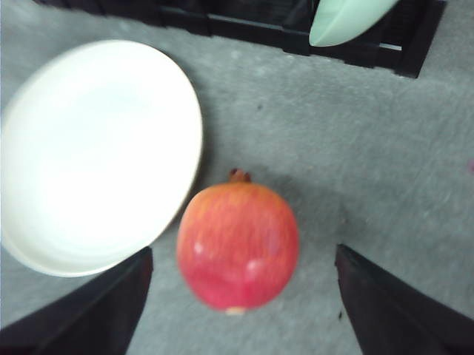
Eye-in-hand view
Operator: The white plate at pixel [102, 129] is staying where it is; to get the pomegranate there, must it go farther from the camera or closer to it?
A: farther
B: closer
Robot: A
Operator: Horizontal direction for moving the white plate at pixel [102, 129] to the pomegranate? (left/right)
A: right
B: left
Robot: A
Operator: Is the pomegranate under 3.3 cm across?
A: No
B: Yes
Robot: A
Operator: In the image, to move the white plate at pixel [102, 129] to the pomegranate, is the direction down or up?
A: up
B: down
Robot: B
